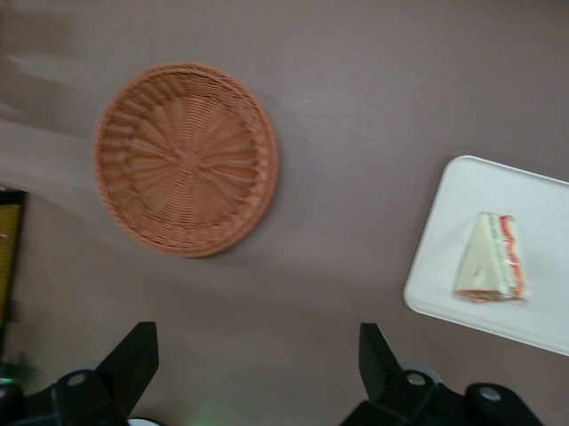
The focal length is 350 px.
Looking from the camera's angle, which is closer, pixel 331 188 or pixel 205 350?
pixel 331 188

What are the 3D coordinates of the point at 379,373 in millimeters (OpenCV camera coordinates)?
(31, 52, 114)

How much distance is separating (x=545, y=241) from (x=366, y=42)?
1.392 feet

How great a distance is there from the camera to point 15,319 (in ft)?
2.078

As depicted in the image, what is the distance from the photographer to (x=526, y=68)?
52.2 cm

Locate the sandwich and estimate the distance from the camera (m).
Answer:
[491, 259], 0.488 m

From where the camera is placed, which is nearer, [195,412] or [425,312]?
[425,312]

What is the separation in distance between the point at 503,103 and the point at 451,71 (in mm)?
95

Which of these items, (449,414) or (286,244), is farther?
(286,244)

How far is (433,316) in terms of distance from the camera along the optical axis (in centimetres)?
56.7

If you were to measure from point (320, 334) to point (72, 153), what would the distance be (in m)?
0.530

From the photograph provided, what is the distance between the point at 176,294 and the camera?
1.980ft

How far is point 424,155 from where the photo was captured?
0.547 meters

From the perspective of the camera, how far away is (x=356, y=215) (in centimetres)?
56.5

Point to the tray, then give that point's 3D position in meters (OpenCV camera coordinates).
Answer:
(543, 329), at (0.417, 0.182, 0.557)

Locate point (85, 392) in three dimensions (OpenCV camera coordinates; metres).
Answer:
(-0.058, 0.050, 0.099)

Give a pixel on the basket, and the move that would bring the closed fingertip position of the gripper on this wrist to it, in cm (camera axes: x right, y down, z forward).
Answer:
(185, 158), offset (-15.5, -15.0, 40.4)

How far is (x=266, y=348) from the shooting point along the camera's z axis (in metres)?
0.601

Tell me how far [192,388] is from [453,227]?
1.744ft

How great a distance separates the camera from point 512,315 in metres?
0.558
